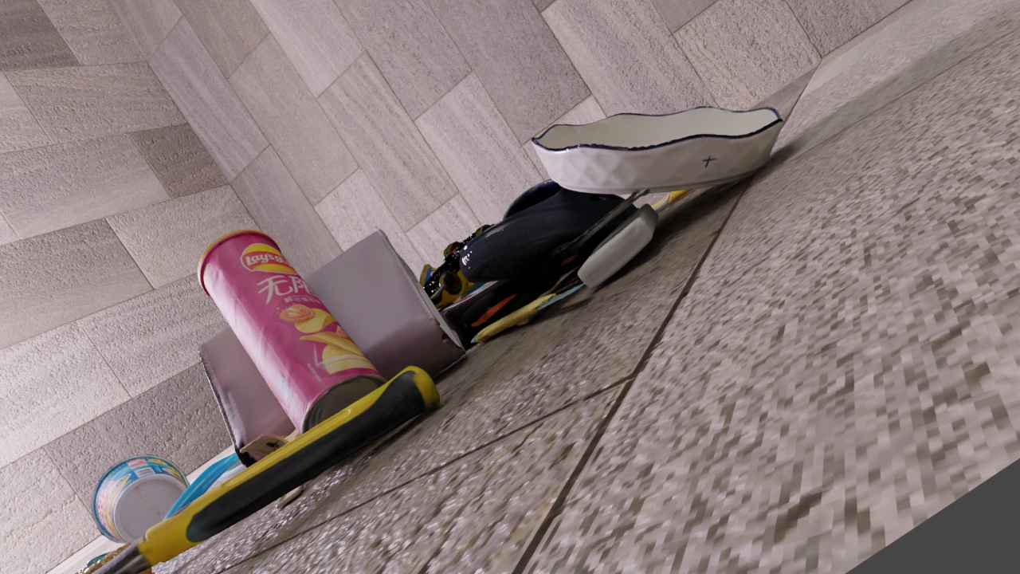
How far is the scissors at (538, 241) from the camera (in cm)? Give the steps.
Opposite edges: (477, 326), (620, 197)
True size across the line of sight ≈ 15.7 cm
Size in pixels = √((620 − 477)² + (326 − 197)²) = 193 px
Focal length ≈ 730 px
Depth = focal length × true size ÷ size in pixels = 730 × 15.7 ÷ 193 = 59.4 cm
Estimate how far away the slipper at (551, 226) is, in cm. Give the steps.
Opposite edges: (461, 269), (621, 197)
True size across the line of sight ≈ 16.1 cm
Size in pixels = √((621 − 461)² + (269 − 197)²) = 175 px
Depth = focal length × true size ÷ size in pixels = 730 × 16.1 ÷ 175 = 67.2 cm
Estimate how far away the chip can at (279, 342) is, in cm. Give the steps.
Opposite edges: (223, 236), (343, 409)
True size across the line of sight ≈ 16.2 cm
Size in pixels = √((343 − 223)² + (409 − 236)²) = 211 px
Depth = focal length × true size ÷ size in pixels = 730 × 16.2 ÷ 211 = 56.0 cm
